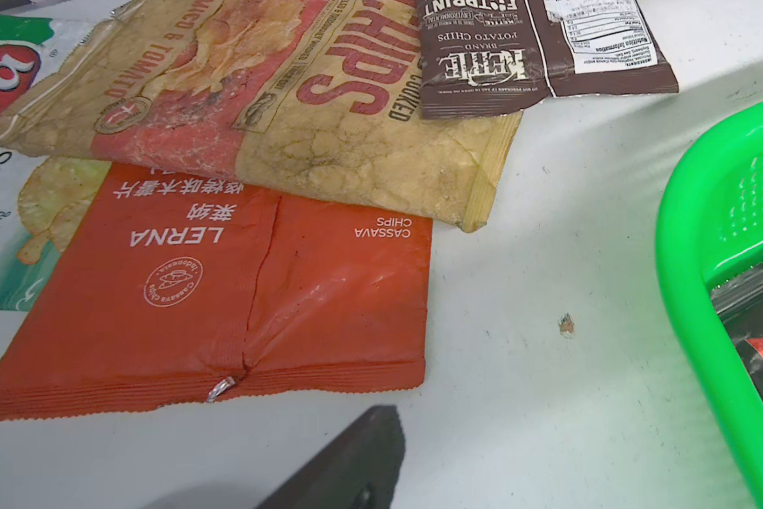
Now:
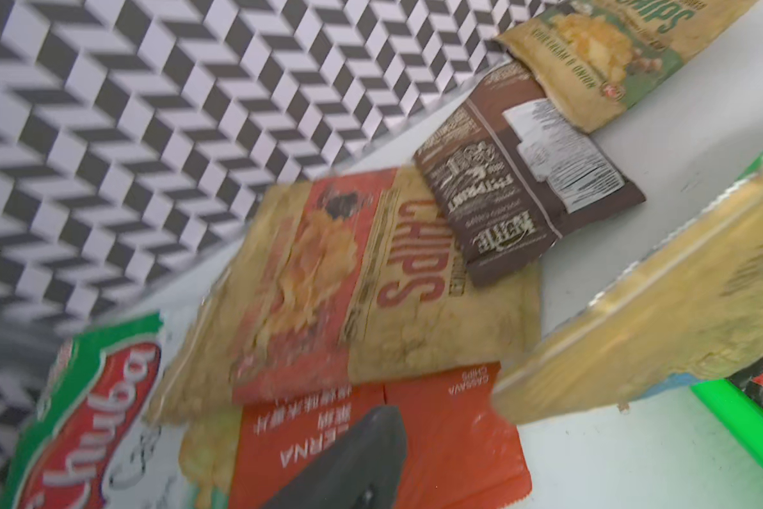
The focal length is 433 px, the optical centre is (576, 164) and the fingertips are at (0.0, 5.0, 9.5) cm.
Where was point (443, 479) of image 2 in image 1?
[317, 332]
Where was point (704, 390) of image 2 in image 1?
[691, 327]
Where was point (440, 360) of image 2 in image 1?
[352, 190]
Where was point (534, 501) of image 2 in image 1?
[422, 397]
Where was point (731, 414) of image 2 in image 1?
[717, 372]
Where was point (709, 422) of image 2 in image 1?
[671, 382]
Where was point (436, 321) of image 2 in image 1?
[360, 141]
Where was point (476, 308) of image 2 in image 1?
[417, 144]
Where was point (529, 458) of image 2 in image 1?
[429, 345]
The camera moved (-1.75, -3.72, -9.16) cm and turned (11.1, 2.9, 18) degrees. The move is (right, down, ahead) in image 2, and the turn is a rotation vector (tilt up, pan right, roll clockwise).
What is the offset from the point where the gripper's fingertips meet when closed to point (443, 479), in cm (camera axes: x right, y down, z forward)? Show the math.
Same point in image 1: (317, 332)
Lens distortion: small
Corrected for the turn = (317, 332) rotated by (-11.1, -2.9, -18) degrees = (342, 535)
Shift in x = 342 - 443 = -101 px
Pixels from centre = 342 - 576 = -234 px
Depth = (focal length · move right - pixels from centre · move ahead) / shift = (433 · (-1.75) - (-234) · (-9.16)) / (-101) = (-757.75 - 2143.44) / (-101) = -2901.19 / (-101) = 28.7 cm
Right of the camera ≈ -9.0 cm
Down from the camera ≈ 19.7 cm
From the fingertips = (right, down, depth) - fingertips = (-9.0, 19.7, 28.7) - (0.0, 5.0, 9.5) = (-9.0, 14.7, 19.2) cm
Between the fingers? no
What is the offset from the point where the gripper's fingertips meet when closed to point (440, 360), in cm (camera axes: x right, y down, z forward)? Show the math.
Same point in image 1: (352, 190)
Lens distortion: small
Corrected for the turn = (352, 190) rotated by (-11.1, -2.9, -18) degrees = (346, 355)
Shift in x = 346 - 440 = -94 px
Pixels from centre = 346 - 576 = -230 px
Depth = (focal length · move right - pixels from centre · move ahead) / shift = (433 · (-1.75) - (-230) · (-9.16)) / (-94) = (-757.75 - 2106.8) / (-94) = -2864.55 / (-94) = 30.5 cm
Right of the camera ≈ -9.7 cm
Down from the camera ≈ 13.0 cm
From the fingertips = (right, down, depth) - fingertips = (-9.7, 13.0, 30.5) - (0.0, 5.0, 9.5) = (-9.7, 8.0, 21.0) cm
Between the fingers? no
